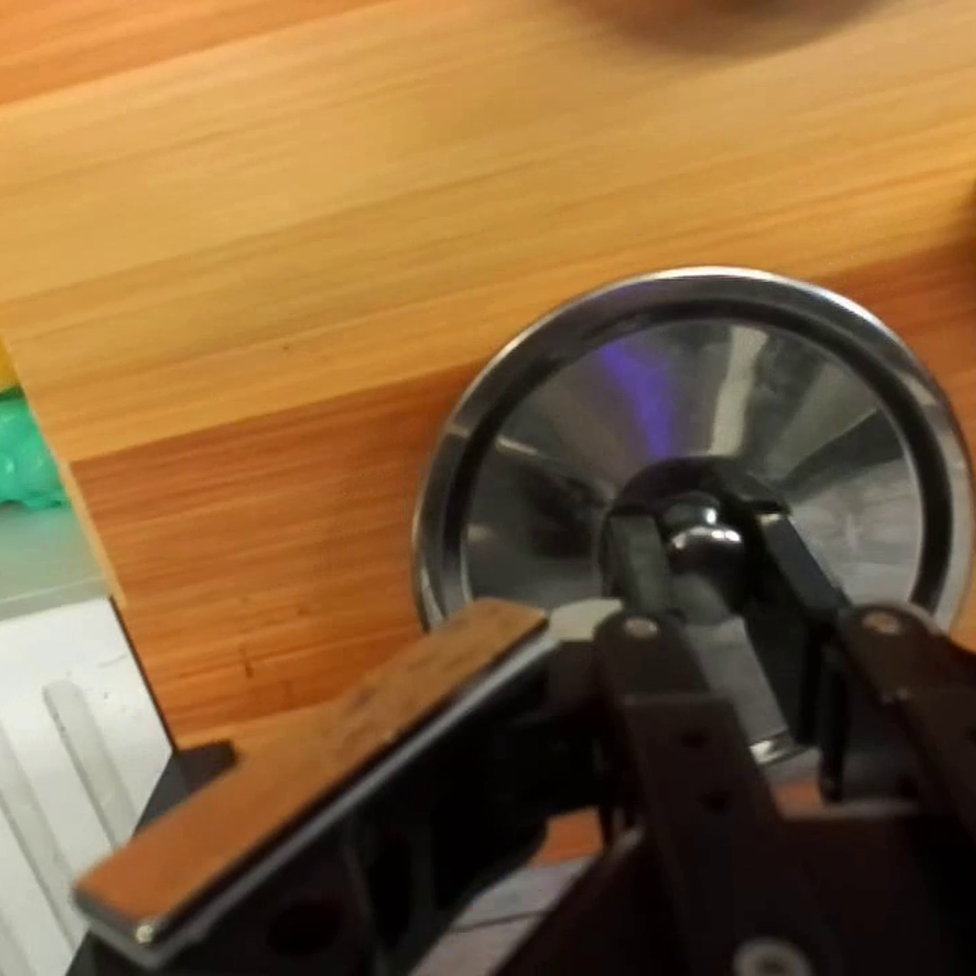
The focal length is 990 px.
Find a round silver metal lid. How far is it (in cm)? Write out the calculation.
Pixel: (701, 361)
Opposite edges: (438, 445), (963, 447)
Span in pixels = sqrt((963 - 438)^2 + (447 - 445)^2) = 525 px
True span: about 9.1 cm
Depth = focal length * true span / span in pixels = 990 * 9.1 / 525 = 17.2 cm
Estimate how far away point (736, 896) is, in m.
0.074
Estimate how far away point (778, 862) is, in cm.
7.8
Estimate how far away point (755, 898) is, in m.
0.074
